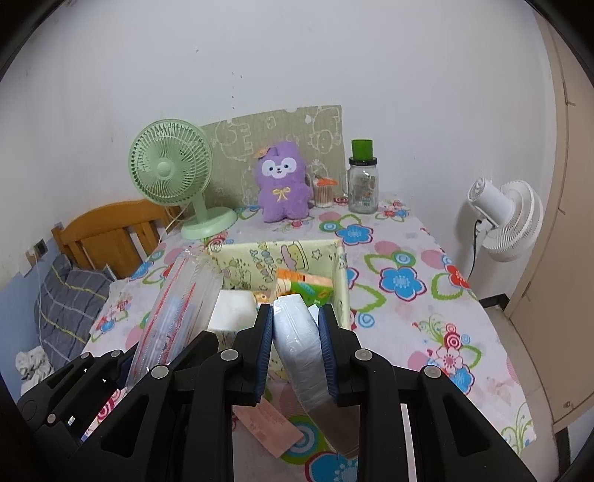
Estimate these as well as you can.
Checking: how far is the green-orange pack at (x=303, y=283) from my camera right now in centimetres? 27.8
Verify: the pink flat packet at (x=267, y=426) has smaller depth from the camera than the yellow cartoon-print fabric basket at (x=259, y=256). yes
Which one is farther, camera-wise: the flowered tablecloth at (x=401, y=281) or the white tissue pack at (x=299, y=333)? flowered tablecloth
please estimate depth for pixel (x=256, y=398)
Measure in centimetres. 6.7
